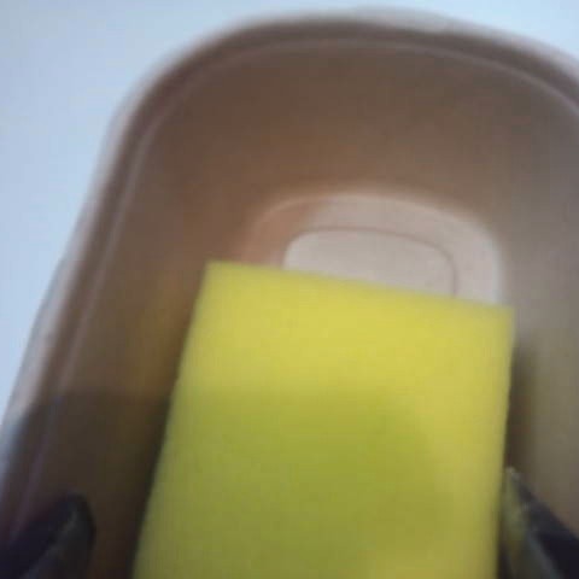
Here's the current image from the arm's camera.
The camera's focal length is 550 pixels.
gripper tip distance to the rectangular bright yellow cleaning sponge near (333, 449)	1.4 centimeters
